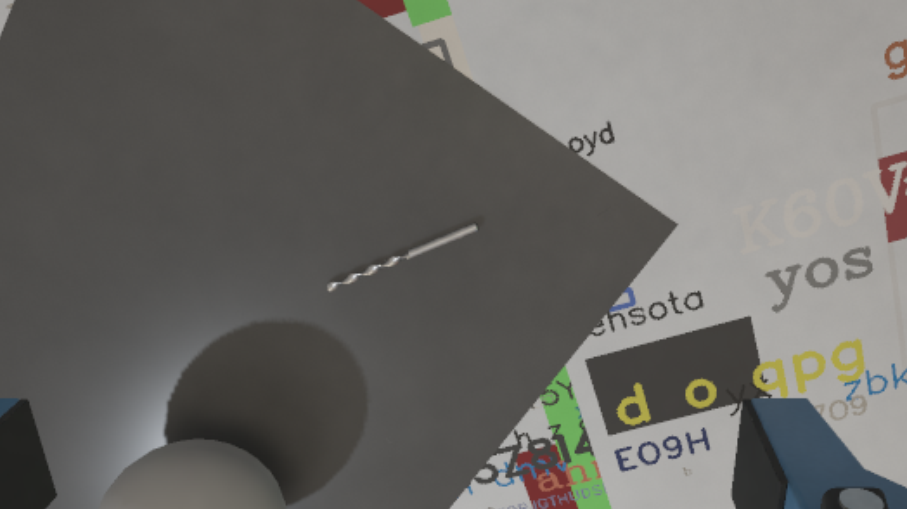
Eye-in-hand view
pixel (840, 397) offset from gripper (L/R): Right by 14.0 centimeters
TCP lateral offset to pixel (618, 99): Right by 4.8 centimeters
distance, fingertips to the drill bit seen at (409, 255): 17.9 centimeters
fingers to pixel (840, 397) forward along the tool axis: 17.9 centimeters
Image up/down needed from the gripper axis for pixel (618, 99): Up
